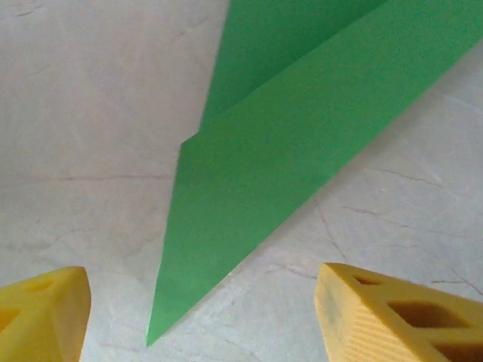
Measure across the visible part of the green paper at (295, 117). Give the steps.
Real size ≈ 5.4 cm
Edges: (240, 57), (340, 166)
Size in the image = √((340 - 240)² + (166 - 57)²) = 148 px
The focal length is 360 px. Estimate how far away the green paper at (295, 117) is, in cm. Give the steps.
Depth = focal length × real size / size in the image = 360 × 5.4 / 148 = 13.1 cm
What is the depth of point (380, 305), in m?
0.068
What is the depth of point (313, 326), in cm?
15.1
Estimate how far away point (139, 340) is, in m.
0.191
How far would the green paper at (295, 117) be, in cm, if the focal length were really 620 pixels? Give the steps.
Depth = focal length × real size / size in the image = 620 × 5.4 / 148 = 22.6 cm
